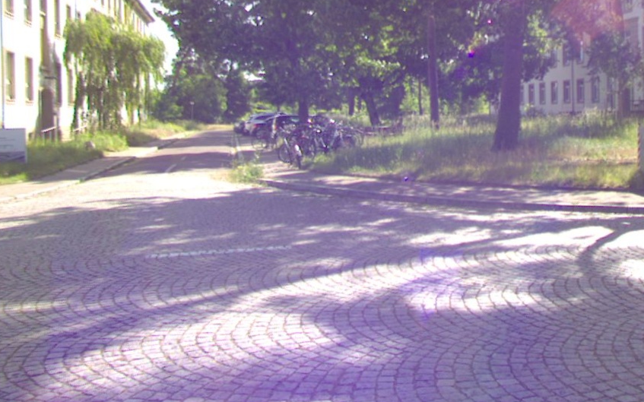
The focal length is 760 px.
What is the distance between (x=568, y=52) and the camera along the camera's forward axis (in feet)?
188

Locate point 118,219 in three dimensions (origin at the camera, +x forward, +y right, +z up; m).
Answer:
(11.97, -2.98, -0.23)

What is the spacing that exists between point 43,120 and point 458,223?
33.7 metres

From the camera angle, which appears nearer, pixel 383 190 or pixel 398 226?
pixel 398 226

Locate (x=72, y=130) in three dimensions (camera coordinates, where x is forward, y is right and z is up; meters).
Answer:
(42.49, -13.06, 3.76)

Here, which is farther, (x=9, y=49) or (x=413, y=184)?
(x=9, y=49)

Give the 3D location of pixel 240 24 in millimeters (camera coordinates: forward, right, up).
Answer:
(34064, -3584, 7678)

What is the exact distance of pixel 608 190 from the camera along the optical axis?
42.4 feet

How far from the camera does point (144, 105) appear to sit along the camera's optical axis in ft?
141

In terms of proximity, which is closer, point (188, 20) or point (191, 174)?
point (191, 174)

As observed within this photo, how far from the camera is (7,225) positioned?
11880mm

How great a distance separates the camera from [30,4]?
36063mm

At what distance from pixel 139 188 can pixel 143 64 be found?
24.5m

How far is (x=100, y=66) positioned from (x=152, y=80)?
2.70 m

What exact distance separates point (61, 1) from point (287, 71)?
57.8 ft

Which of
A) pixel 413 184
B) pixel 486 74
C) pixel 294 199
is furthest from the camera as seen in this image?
pixel 486 74

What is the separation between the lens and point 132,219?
37.9 ft

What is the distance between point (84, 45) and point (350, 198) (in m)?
29.3

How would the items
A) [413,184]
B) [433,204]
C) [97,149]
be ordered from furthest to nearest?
[97,149] → [413,184] → [433,204]

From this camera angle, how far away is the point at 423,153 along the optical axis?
783 inches

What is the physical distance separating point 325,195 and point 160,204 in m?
3.14

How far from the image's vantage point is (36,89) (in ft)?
122

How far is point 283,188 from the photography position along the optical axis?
16.7 m
